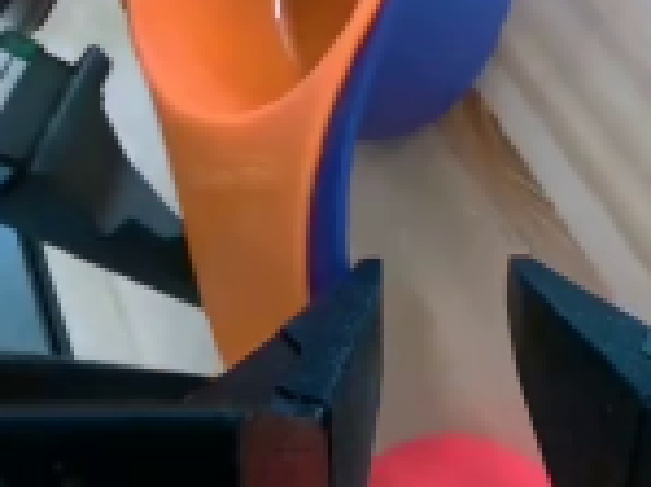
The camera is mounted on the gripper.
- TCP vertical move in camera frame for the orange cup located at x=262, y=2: Up
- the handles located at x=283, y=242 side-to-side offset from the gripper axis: 3.2 cm left
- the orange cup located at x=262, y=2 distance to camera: 15.7 cm
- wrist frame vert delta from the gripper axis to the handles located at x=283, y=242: 0.7 cm up
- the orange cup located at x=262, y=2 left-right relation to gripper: Left
